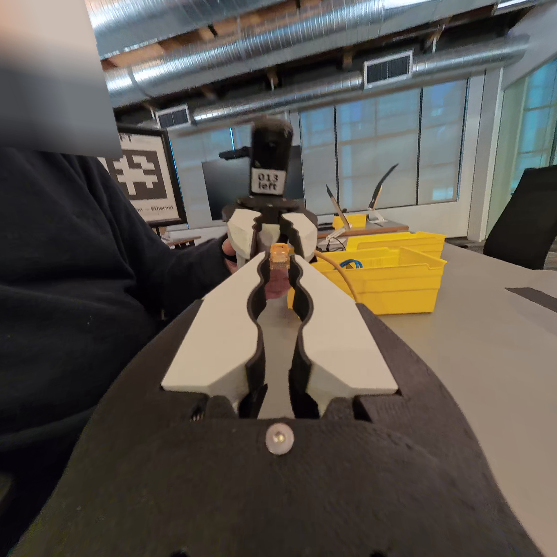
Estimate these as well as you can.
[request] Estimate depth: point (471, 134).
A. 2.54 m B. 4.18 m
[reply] B
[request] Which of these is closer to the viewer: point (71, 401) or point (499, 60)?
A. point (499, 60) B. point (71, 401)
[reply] B
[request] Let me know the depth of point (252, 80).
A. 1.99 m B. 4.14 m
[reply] B
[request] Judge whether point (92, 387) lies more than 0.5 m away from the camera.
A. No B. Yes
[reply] A
